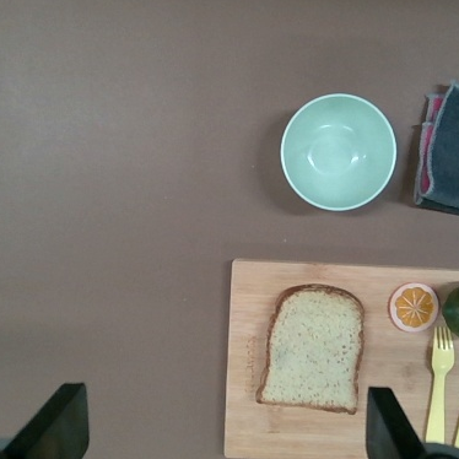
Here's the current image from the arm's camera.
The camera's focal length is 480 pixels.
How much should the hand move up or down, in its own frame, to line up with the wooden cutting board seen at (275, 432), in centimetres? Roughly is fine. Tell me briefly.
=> Move 23 cm down.
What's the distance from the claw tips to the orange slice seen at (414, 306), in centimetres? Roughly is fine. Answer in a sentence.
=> Distance from the claw tips to the orange slice seen at (414, 306) is estimated at 42 cm.
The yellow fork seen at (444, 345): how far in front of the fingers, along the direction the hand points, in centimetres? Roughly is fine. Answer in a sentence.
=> In the pointing direction, the distance still to close between the jaws and the yellow fork seen at (444, 345) is 36 cm.
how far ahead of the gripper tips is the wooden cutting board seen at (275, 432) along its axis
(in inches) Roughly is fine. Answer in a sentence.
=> Projected onto the approach axis, the distance from the fingertips to the wooden cutting board seen at (275, 432) comes to 15 in.
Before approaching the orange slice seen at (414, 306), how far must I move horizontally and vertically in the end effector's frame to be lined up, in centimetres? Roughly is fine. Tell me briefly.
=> Move 19 cm right and 8 cm down.
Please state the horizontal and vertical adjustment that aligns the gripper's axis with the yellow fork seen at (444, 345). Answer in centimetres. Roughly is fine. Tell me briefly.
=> It's 22 cm right and 12 cm down.
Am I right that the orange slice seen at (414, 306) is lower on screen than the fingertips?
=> No.
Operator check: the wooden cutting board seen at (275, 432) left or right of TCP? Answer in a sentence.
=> For alignment with the wooden cutting board seen at (275, 432), the direction of travel is right.
